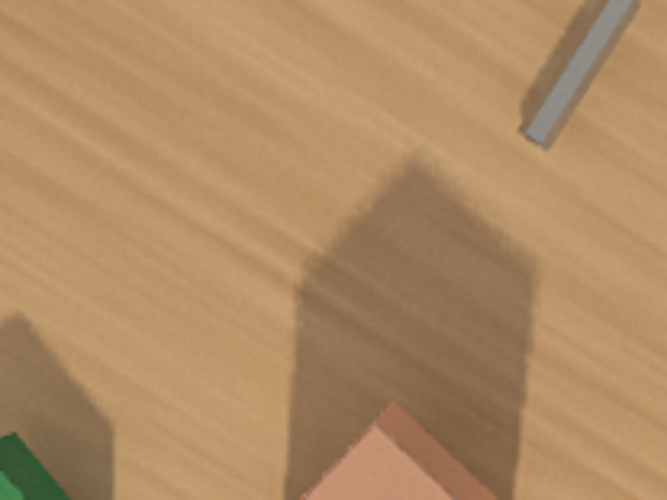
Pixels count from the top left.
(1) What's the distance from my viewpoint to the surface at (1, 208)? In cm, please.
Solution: About 31.8 centimetres from the camera.
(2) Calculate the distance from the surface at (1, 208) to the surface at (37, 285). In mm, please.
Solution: The distance is about 20 millimetres.
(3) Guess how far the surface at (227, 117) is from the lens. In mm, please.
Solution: Close to 310 millimetres.
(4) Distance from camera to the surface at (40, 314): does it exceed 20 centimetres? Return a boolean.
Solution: true
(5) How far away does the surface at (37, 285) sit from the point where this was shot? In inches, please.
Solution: I'd estimate 12.5 inches.
